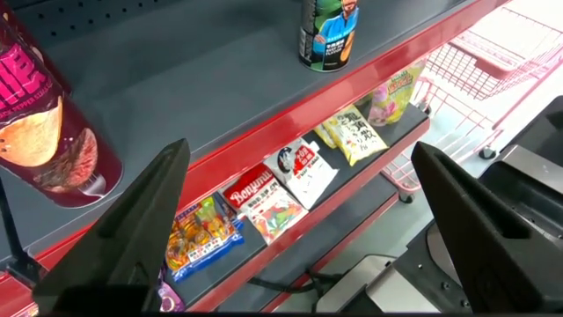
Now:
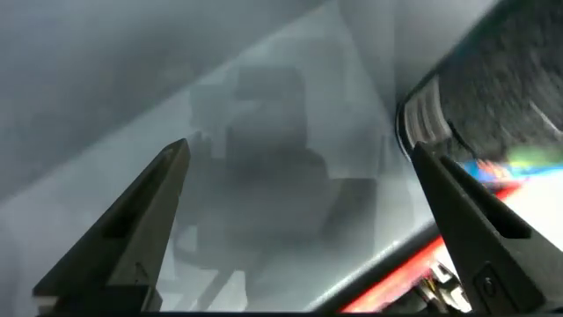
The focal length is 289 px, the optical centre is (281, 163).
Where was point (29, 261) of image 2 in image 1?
[164, 97]
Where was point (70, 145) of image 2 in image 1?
[182, 62]
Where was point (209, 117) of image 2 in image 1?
[246, 51]
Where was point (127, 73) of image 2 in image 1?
[208, 41]
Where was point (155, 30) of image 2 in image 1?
[220, 29]
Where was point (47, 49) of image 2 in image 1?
[170, 36]
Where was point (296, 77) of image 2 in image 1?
[282, 39]
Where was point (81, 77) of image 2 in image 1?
[187, 43]
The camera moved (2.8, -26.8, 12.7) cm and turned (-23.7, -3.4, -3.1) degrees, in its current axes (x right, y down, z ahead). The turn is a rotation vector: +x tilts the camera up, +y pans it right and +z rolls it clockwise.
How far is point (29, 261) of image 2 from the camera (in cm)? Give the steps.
Match in image 1: (164, 97)
Lens distortion: small
With the camera's turn undone = (164, 97) rotated by (23.7, 3.4, 3.1) degrees = (169, -55)
Disparity in y = -55 - 261 = -316 px
Pixels from centre = -55 - 163 = -218 px
Depth = (focal length * move down - pixels from centre * move ahead) / disparity = (289 * (-26.8) - (-218) * 12.7) / (-316) = (-7745.2 - (-2768.6)) / (-316) = -4976.6 / (-316) = 15.7 cm
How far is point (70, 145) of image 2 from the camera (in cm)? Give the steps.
Match in image 1: (182, 62)
Lens distortion: small
With the camera's turn undone = (182, 62) rotated by (23.7, 3.4, 3.1) degrees = (186, -109)
Disparity in y = -109 - 145 = -254 px
Pixels from centre = -109 - 163 = -272 px
Depth = (focal length * move down - pixels from centre * move ahead) / disparity = (289 * (-26.8) - (-272) * 12.7) / (-254) = (-7745.2 - (-3454.4)) / (-254) = -4290.8 / (-254) = 16.9 cm
